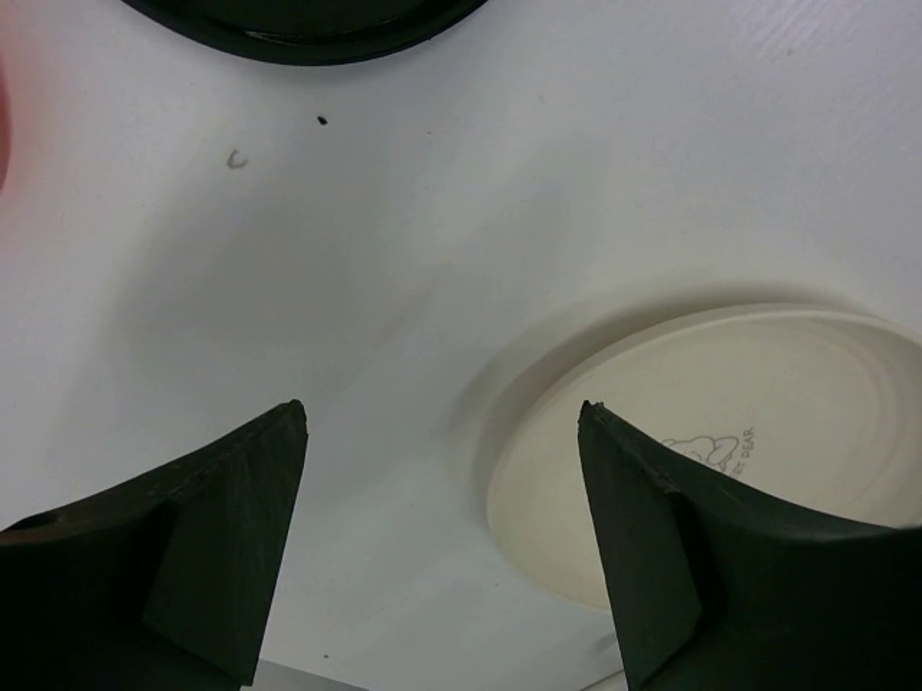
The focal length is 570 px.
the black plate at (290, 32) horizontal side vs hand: Left
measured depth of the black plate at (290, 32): 143 mm
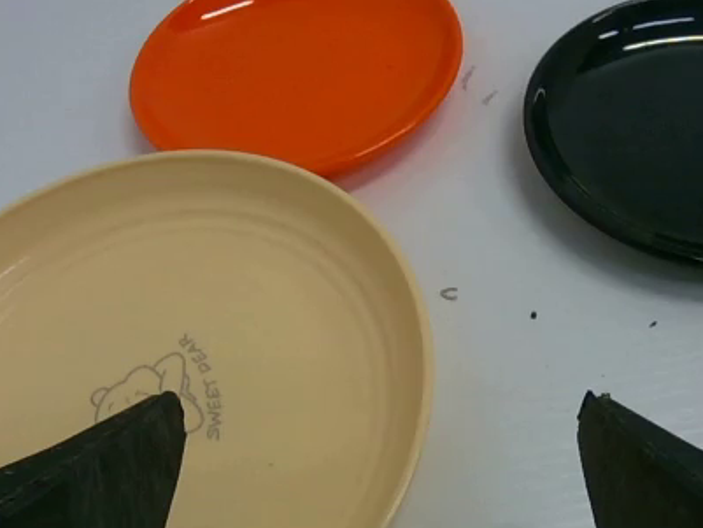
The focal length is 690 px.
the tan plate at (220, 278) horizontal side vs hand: Left
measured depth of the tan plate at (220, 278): 266 mm
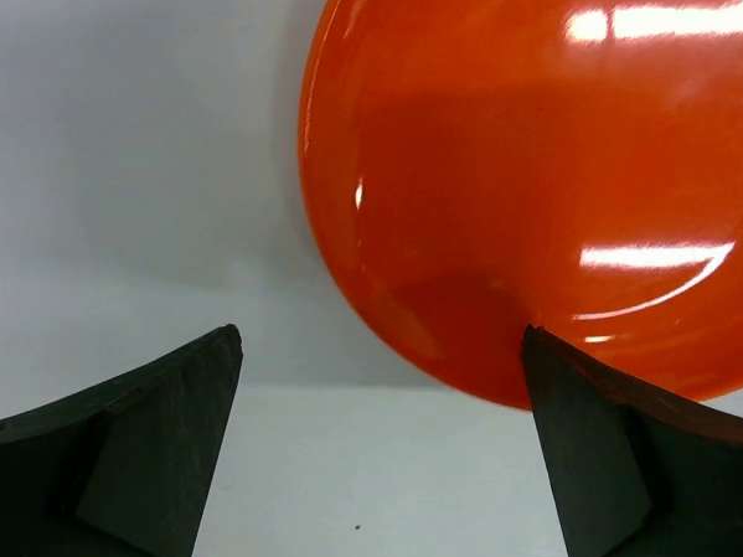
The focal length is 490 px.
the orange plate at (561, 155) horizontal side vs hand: Right
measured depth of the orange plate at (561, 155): 123 mm
